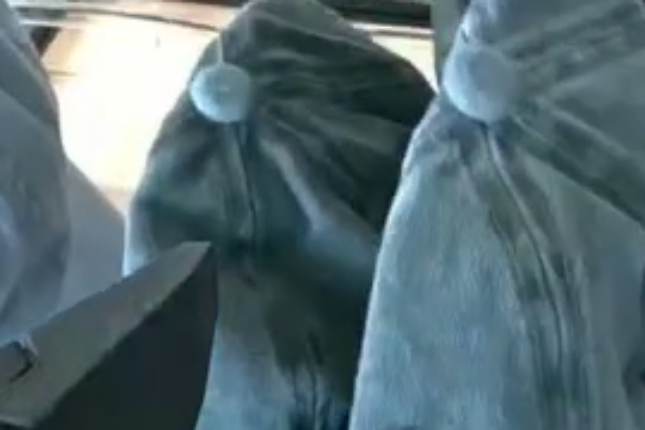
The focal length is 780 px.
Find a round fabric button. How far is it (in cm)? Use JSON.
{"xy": [220, 89], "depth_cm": 19.8}
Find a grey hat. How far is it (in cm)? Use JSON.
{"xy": [268, 180], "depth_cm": 19.5}
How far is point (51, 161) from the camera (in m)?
0.252
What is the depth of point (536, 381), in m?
0.136
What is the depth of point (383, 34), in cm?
49.0
